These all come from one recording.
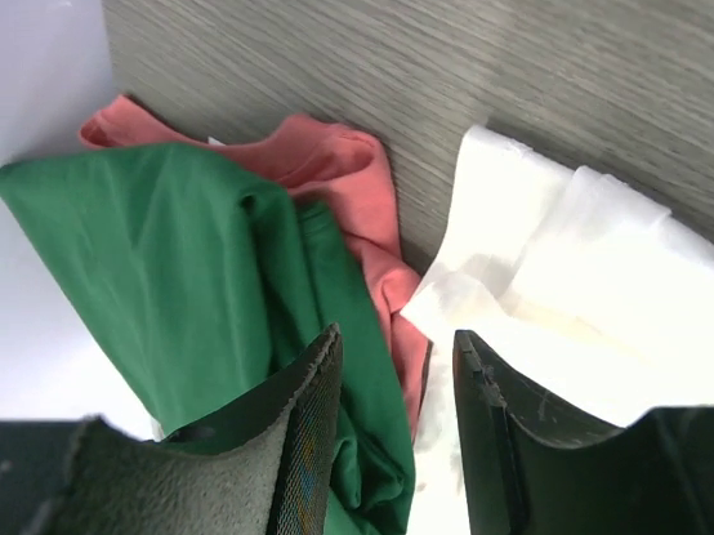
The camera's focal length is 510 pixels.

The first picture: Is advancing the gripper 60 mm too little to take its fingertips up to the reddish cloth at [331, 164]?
Yes
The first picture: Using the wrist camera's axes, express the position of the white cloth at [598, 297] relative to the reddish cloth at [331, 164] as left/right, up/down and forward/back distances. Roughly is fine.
Right 94 mm, down 55 mm and back 53 mm
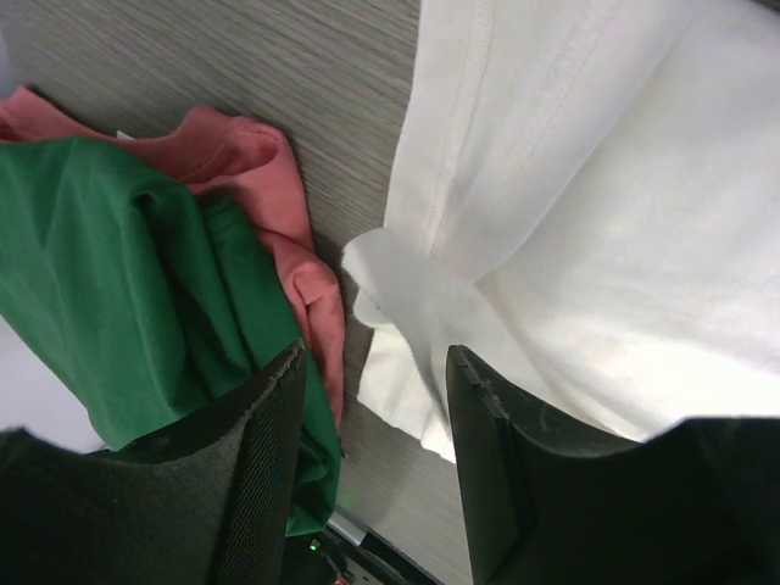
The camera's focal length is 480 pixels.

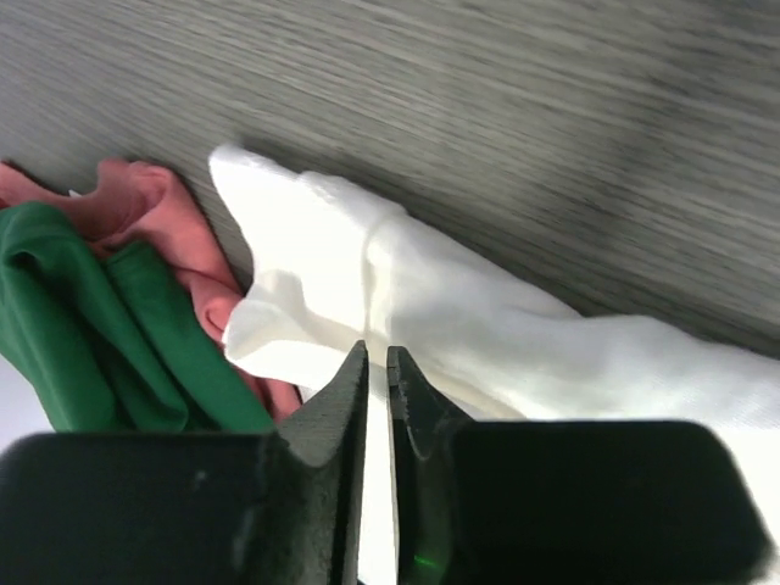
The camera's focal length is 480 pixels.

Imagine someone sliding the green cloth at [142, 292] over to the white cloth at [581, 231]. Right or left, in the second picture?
Right
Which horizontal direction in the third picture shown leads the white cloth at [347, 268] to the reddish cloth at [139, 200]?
Left
